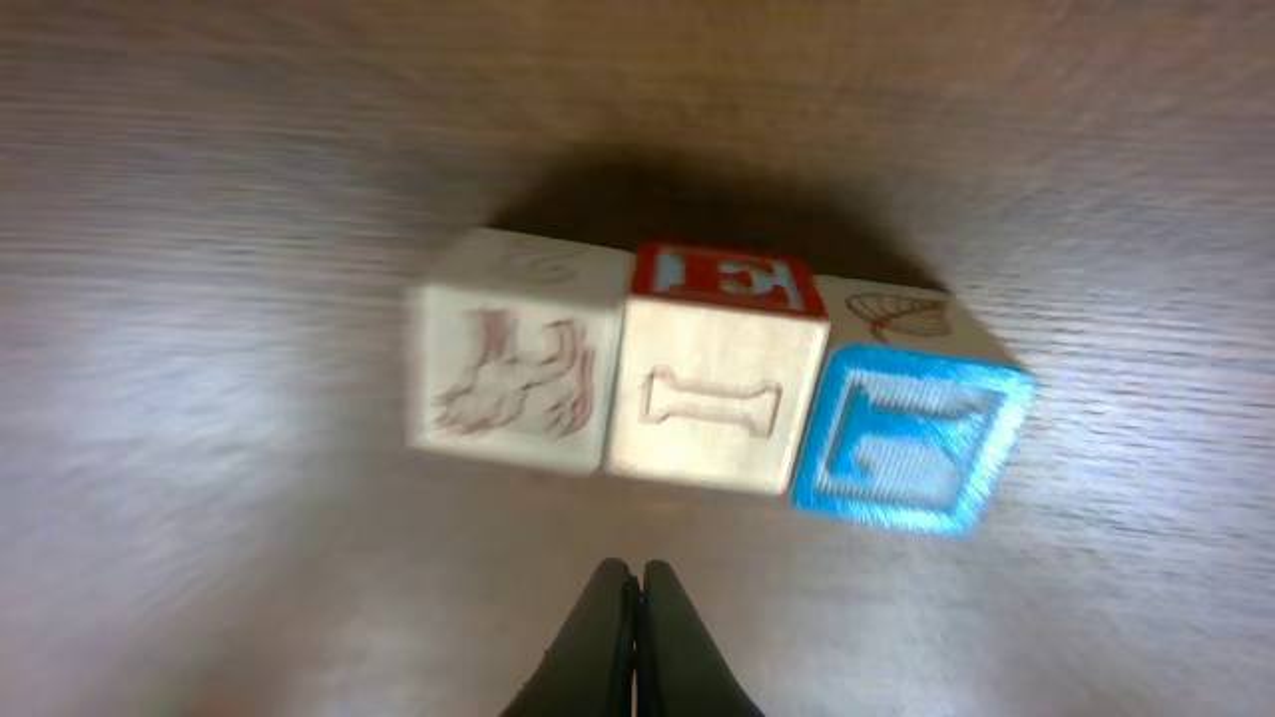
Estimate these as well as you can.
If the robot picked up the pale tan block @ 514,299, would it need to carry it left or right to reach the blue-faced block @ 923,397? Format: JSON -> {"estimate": "right"}
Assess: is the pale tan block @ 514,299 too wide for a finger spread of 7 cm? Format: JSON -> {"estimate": false}
